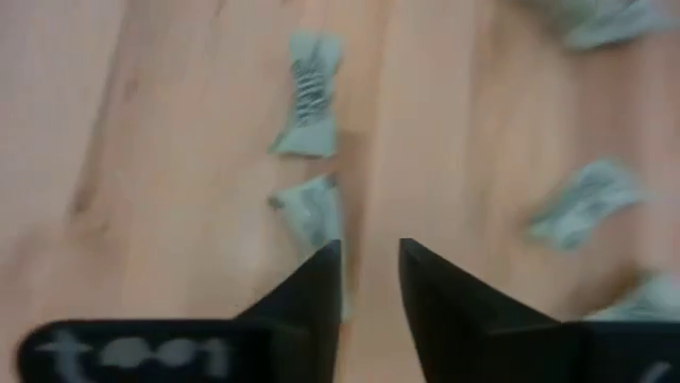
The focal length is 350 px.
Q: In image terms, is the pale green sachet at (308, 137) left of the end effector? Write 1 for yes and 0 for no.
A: 1
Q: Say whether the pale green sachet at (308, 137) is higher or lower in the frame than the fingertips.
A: The pale green sachet at (308, 137) is higher in the frame.
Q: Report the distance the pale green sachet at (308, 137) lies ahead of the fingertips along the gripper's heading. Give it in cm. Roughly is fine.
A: Along where the gripper points, the separation between its tips and the pale green sachet at (308, 137) is 6 centimeters.
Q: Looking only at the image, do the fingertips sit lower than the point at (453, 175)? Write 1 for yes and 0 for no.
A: 1.
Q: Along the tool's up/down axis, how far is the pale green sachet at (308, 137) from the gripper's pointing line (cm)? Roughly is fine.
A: In the end effector frame, the vertical misalignment between the approach axis and the pale green sachet at (308, 137) is 3 centimeters up.
